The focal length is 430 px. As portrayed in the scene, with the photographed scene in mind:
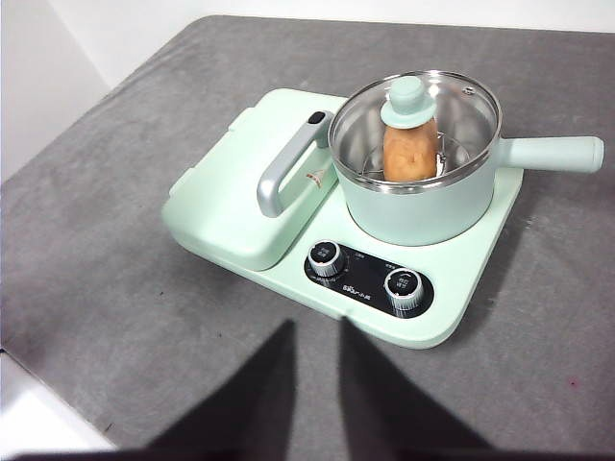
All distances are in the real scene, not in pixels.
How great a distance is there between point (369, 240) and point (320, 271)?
2.50 inches

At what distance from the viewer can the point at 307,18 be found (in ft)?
2.927

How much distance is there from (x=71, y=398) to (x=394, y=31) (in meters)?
0.744

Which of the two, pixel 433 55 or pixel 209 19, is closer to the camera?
pixel 433 55

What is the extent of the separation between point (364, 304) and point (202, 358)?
19.7 centimetres

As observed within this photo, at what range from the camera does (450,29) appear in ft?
2.426

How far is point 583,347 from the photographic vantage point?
38.4 cm

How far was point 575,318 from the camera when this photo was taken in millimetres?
401

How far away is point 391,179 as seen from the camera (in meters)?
0.406

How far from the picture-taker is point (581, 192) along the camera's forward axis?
480 mm

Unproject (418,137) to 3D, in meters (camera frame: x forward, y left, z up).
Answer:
(0.391, -0.093, 0.082)

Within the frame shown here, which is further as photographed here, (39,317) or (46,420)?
(39,317)

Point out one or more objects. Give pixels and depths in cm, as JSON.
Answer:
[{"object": "steamer", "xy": [423, 206], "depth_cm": 37.8}, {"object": "orange-brown potato", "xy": [410, 148], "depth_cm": 39.3}]

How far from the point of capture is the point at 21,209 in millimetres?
733

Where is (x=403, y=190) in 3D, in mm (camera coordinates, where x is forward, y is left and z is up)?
(367, -75, 33)

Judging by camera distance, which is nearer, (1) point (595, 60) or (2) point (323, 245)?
(2) point (323, 245)

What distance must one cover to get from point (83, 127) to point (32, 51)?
2.241 ft

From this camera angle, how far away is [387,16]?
31.49 inches
